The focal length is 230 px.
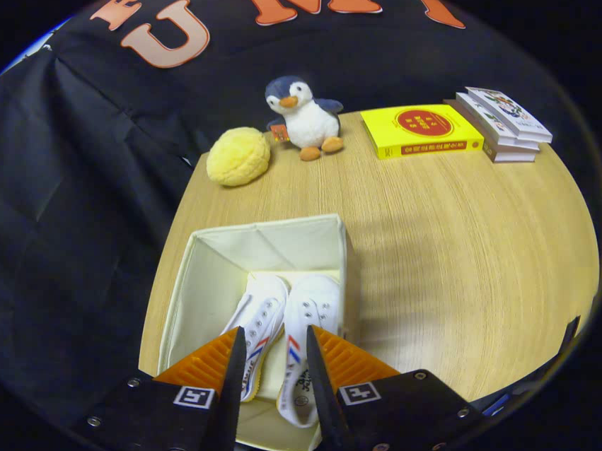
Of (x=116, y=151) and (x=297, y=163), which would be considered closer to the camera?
(x=297, y=163)

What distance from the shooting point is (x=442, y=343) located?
9.40 inches

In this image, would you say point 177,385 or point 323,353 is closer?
point 177,385

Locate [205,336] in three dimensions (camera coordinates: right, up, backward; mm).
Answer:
(-122, -167, -254)

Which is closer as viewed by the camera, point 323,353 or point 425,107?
point 323,353

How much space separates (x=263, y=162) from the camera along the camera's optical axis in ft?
1.65

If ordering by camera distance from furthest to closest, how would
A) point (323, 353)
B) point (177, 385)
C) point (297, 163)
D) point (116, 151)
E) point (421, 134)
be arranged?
point (116, 151) > point (297, 163) > point (421, 134) > point (323, 353) > point (177, 385)

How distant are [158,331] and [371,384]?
54.2 centimetres

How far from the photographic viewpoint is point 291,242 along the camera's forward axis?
0.871ft

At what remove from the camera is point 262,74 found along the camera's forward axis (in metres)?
0.54

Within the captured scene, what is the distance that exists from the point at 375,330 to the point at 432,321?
0.09m

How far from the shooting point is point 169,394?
51 millimetres

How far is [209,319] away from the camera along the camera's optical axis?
0.881 feet

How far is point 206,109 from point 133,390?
0.90m

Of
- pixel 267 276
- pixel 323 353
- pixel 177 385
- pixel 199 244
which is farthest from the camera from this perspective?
pixel 267 276

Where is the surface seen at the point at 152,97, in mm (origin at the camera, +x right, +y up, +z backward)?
(-525, 565, -606)

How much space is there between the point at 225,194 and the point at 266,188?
11.8cm

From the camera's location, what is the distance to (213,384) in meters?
0.07

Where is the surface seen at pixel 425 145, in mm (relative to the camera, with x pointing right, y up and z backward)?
(261, 188, -405)

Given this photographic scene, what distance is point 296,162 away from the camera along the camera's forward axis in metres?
0.52

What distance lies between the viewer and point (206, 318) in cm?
26.6

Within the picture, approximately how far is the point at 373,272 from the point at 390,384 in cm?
28.6

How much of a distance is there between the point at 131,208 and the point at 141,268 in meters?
0.29
